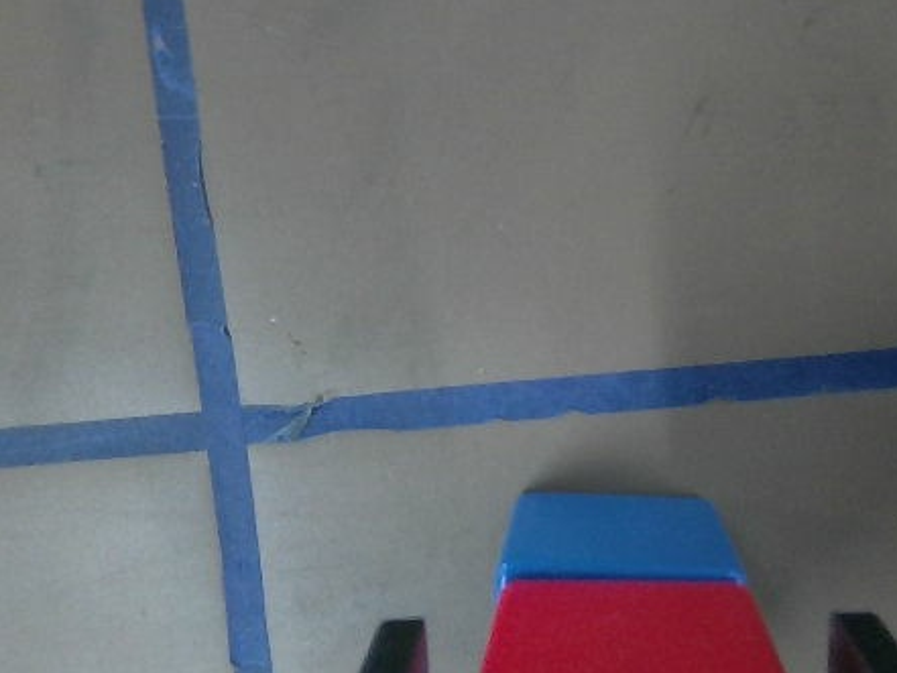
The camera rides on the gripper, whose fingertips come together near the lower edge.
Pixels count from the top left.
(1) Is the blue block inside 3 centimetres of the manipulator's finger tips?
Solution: no
